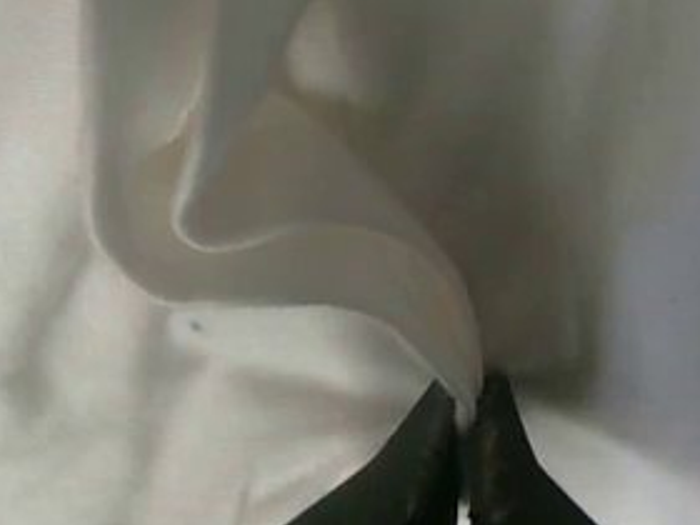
| viewer distance to pixel <6, 226> | 0.145 metres |
| viewer distance to pixel <673, 381> | 0.133 metres |
| viewer distance to pixel <386, 498> | 0.096 metres |
| viewer distance to pixel <178, 48> | 0.122 metres |
| viewer distance to pixel <341, 411> | 0.147 metres |
| viewer distance to pixel <626, 53> | 0.110 metres |
